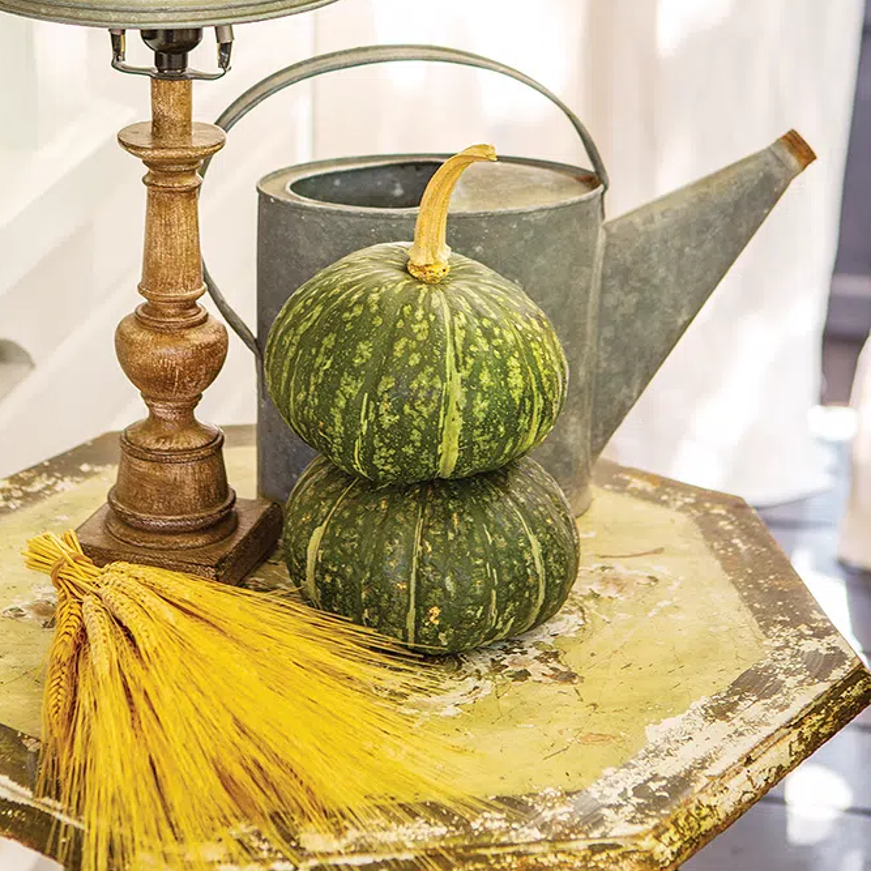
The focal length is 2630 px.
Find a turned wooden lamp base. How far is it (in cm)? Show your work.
Location: (174, 379)
Opposite edges: (165, 79), (187, 572)
Span in the image = sqrt((187 - 165)^2 + (572 - 79)^2) = 493 px
Real span: about 26.2 cm
Depth = focal length * real span / span in the image = 2630 * 26.2 / 493 = 139.8 cm
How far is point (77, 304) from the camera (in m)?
1.813
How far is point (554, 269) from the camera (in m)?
1.463
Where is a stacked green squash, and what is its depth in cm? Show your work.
Location: (423, 442)
Opposite edges: (432, 178), (449, 649)
Span in the image = sqrt((449 - 432)^2 + (649 - 178)^2) = 471 px
Real span: about 23.5 cm
Depth = focal length * real span / span in the image = 2630 * 23.5 / 471 = 131.2 cm
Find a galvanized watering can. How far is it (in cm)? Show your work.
Location: (516, 239)
Opposite edges: (208, 278), (722, 269)
Span in the image = sqrt((722 - 208)^2 + (278 - 269)^2) = 514 px
Real span: about 29.7 cm
Depth = focal length * real span / span in the image = 2630 * 29.7 / 514 = 152.0 cm
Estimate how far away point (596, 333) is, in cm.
151.7
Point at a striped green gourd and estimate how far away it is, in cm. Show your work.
Location: (415, 355)
Opposite edges: (267, 361), (563, 351)
Span in the image = sqrt((563 - 267)^2 + (361 - 351)^2) = 296 px
Real span: about 14.7 cm
Depth = focal length * real span / span in the image = 2630 * 14.7 / 296 = 130.6 cm
